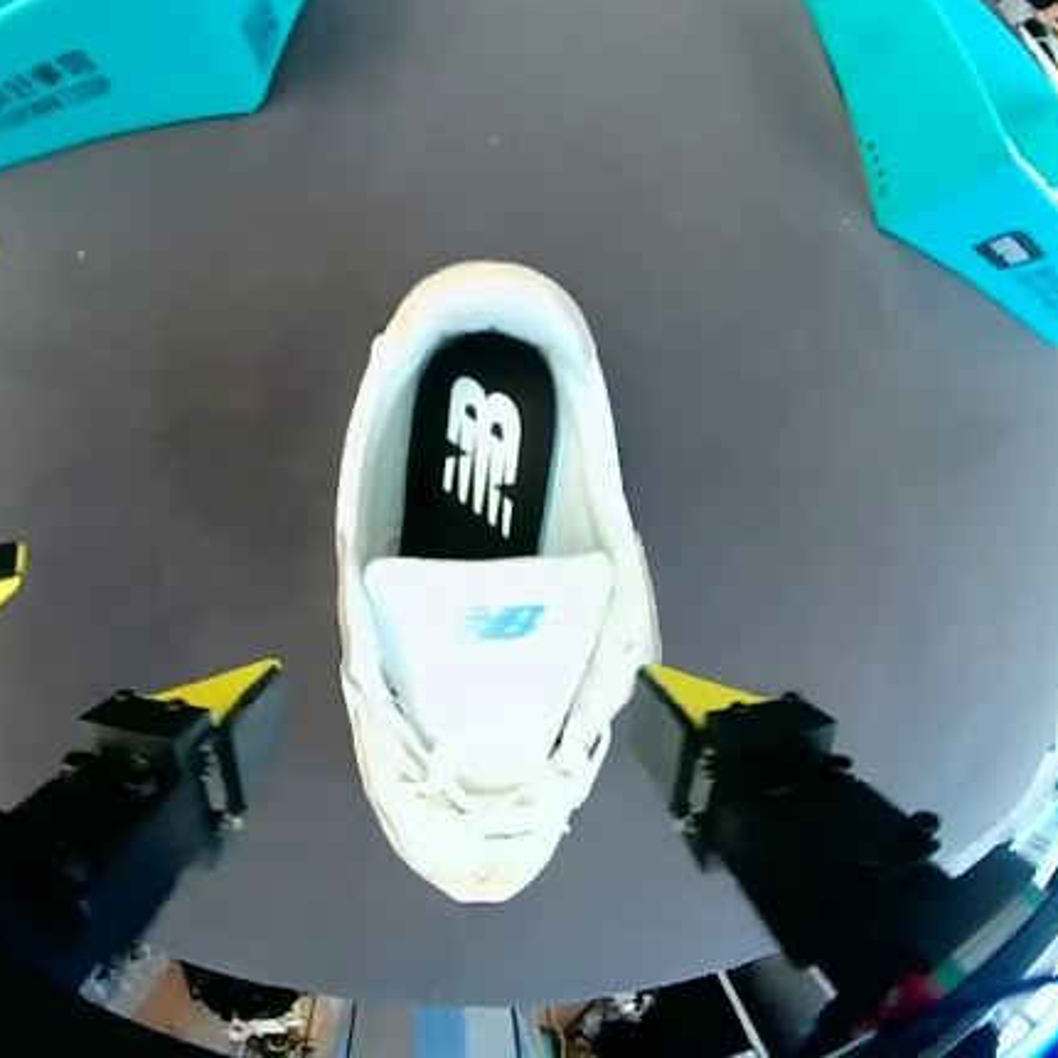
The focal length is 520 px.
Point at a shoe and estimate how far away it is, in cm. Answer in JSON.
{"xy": [493, 576], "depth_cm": 13.7}
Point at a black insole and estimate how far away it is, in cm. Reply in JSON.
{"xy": [483, 429], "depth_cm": 19.8}
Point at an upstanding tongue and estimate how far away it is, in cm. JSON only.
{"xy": [488, 640], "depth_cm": 14.0}
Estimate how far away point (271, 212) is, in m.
0.232
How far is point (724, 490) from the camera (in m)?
0.248
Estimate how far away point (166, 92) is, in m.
0.193
